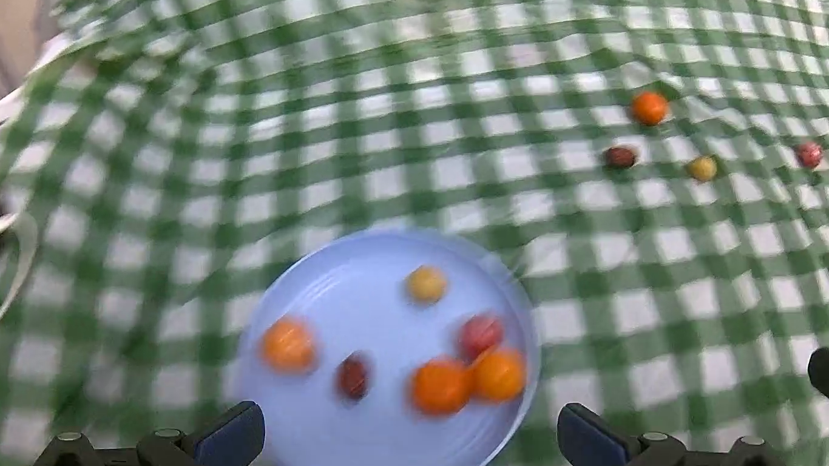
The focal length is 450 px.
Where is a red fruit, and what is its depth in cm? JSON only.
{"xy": [482, 331], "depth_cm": 29.0}
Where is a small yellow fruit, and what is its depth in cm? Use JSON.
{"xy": [425, 284], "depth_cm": 31.9}
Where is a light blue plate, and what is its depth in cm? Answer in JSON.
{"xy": [371, 452], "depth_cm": 27.4}
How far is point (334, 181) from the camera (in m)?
0.403
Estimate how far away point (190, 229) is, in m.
0.368
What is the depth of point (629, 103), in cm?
42.1
